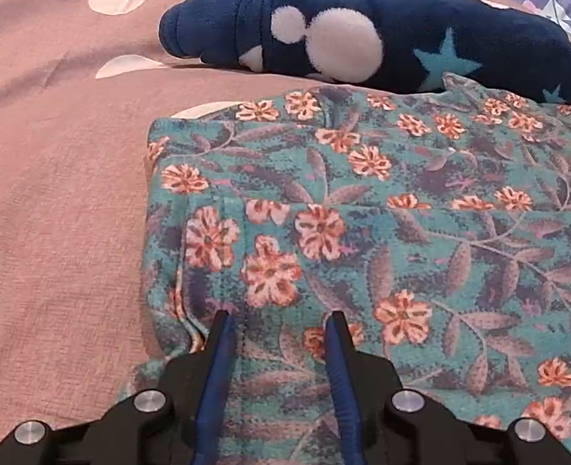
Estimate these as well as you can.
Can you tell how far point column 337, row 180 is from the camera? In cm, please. 15.9
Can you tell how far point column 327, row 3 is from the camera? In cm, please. 27.6
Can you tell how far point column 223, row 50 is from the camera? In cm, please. 30.7
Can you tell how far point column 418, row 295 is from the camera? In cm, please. 12.7
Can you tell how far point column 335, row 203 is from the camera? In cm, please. 14.8
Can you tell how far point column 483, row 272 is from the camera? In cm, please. 13.3
